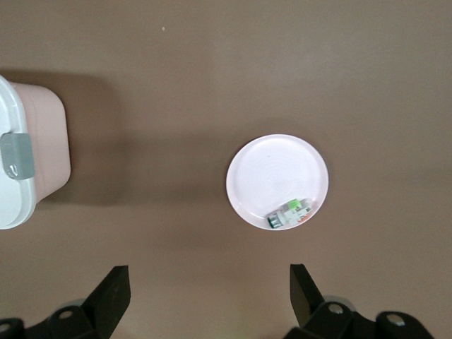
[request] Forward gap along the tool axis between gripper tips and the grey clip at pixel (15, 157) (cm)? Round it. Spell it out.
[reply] Twenty-two centimetres
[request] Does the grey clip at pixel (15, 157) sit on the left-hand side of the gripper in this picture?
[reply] Yes
